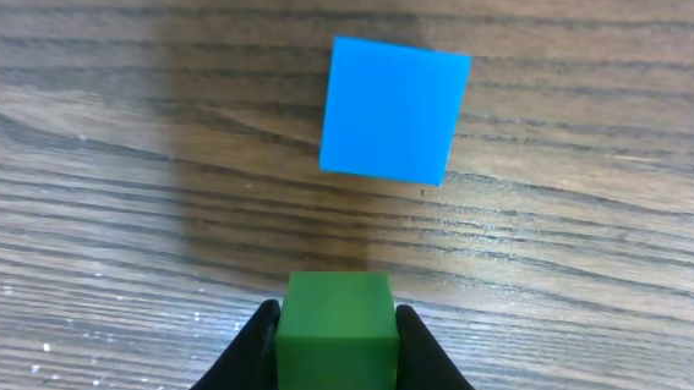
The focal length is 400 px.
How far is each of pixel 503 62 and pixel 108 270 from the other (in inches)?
5.03

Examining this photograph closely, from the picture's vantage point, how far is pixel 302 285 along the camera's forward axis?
9.9 cm

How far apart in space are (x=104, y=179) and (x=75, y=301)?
0.04 meters

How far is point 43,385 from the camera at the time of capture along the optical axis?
0.443 feet

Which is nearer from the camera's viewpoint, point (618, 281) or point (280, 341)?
point (280, 341)

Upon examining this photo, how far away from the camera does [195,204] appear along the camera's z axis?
4.49 inches

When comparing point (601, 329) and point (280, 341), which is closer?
point (280, 341)

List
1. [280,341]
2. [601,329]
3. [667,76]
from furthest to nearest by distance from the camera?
1. [601,329]
2. [667,76]
3. [280,341]

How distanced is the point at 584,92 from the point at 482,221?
42mm

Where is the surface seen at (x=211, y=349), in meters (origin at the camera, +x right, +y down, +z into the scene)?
(-0.045, 0.051, 0.130)

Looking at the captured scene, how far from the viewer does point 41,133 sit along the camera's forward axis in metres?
0.11

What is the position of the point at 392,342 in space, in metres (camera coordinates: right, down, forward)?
(0.009, 0.030, 0.080)

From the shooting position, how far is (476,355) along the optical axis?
0.429ft

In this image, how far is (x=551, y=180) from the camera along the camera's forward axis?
0.368 ft

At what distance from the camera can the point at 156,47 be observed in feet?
0.33

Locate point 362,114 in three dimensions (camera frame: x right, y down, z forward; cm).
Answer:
(0.3, -1.6, 8.2)

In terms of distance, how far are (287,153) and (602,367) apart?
0.12 m

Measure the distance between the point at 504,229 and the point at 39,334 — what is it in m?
0.15

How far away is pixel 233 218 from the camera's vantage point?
0.379 ft

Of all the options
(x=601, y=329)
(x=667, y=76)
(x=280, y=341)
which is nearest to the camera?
(x=280, y=341)

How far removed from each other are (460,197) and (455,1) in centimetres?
5.0

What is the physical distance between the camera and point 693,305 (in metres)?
0.12

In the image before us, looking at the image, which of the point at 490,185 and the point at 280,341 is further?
the point at 490,185
